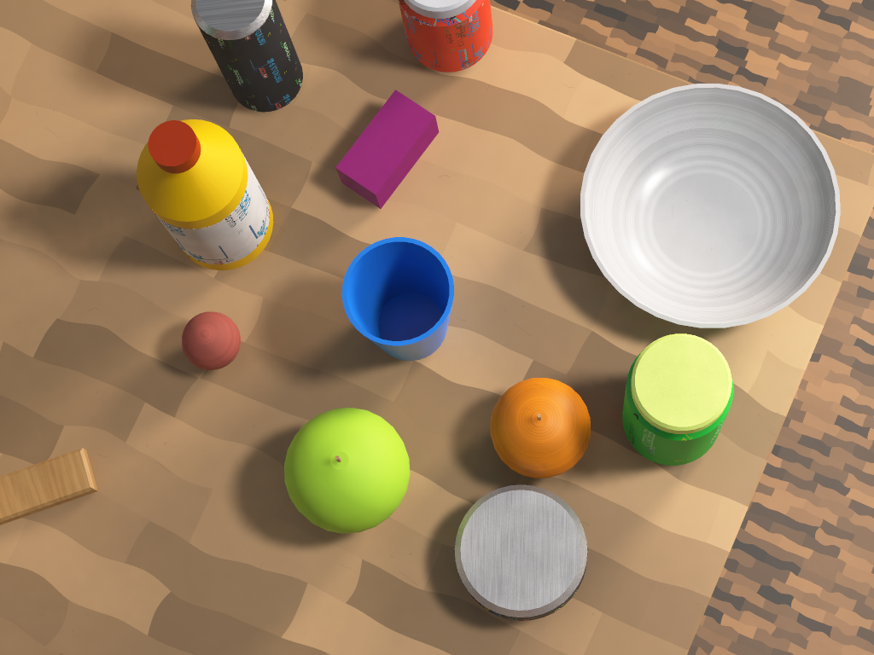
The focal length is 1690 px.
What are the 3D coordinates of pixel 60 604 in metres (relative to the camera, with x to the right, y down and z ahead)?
(-0.252, 0.185, 1.131)

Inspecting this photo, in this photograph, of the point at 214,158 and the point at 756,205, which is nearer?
the point at 214,158

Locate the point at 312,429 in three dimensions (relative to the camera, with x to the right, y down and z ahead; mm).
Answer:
(-79, 65, 1080)

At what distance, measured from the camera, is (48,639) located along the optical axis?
1.13m

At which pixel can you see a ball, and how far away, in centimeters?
(211,340), 112.8 centimeters

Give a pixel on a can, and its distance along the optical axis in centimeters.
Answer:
(251, 50), 110.2 centimeters

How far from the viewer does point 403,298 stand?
45.69 inches

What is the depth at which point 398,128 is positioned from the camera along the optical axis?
1.16m

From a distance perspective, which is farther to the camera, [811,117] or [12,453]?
[811,117]

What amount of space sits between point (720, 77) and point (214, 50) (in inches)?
45.72

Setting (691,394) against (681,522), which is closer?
(691,394)

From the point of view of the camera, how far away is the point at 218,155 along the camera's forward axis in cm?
106.3

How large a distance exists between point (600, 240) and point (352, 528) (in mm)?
253

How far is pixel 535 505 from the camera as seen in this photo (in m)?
1.09

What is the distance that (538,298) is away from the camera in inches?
45.56

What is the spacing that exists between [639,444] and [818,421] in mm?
993

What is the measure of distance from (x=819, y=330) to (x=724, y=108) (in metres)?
0.16

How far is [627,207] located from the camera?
1.16 metres

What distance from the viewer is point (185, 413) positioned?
1.16 m
